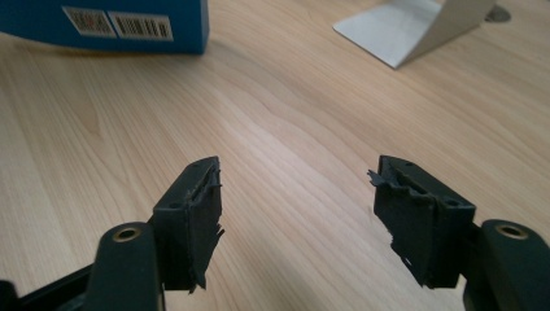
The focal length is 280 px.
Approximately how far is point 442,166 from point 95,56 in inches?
11.38

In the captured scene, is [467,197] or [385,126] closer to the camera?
[467,197]

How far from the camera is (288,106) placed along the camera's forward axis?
0.700 ft

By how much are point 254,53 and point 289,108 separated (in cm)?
7.4

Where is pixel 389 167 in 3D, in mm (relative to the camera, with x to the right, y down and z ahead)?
(38, 4, 93)

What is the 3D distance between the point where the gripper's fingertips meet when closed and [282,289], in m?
0.07

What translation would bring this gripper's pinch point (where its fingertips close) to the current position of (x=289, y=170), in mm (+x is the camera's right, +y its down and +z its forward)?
(1, 3, 67)

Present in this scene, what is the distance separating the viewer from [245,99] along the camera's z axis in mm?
216

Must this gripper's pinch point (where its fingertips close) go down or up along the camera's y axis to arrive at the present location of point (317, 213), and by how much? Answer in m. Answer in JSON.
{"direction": "down", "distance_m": 0.027}

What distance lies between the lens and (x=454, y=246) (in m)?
0.07

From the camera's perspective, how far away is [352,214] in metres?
0.16

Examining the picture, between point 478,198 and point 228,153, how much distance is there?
0.16 metres

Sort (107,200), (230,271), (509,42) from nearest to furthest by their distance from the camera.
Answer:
(230,271) < (107,200) < (509,42)

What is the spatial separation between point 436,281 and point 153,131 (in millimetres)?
183

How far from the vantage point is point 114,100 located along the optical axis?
212mm

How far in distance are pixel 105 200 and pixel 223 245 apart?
0.248ft

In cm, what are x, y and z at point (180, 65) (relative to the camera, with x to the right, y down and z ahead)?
(-8.0, -7.7, 23.9)

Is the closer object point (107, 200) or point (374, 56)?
point (107, 200)

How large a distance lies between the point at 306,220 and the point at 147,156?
0.11 metres

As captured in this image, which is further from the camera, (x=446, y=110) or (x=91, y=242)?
(x=446, y=110)

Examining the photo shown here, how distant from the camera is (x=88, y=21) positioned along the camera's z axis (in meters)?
0.22

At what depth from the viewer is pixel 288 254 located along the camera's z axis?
148mm

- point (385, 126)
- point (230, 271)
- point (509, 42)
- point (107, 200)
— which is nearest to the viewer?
point (230, 271)

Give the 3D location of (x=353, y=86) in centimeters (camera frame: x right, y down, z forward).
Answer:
(6.4, -5.6, 22.9)

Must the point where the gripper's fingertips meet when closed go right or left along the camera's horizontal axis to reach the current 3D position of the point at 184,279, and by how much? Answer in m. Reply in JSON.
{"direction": "left", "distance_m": 0.029}

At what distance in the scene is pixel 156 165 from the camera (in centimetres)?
17.8

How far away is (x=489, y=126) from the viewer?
0.678 ft
